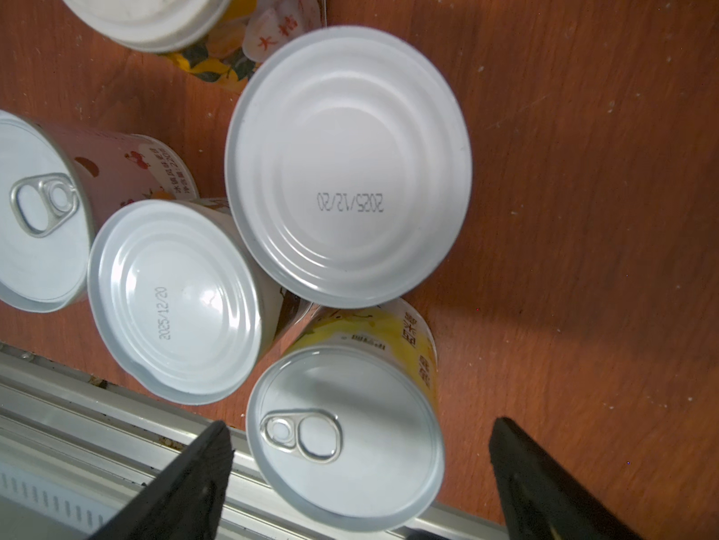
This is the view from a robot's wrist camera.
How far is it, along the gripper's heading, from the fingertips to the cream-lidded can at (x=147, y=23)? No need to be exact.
Around 4 cm
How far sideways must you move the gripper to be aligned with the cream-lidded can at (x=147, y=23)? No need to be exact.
Left by 5 cm
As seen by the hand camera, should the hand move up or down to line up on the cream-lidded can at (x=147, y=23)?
Up
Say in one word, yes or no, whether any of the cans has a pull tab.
Yes
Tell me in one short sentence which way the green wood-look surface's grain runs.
The wood-look surface is reddish-brown, not green.
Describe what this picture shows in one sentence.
Several round cans stand or lie close together on a reddish-brown wood-look surface, with two dark gripper fingers at the bottom edge.
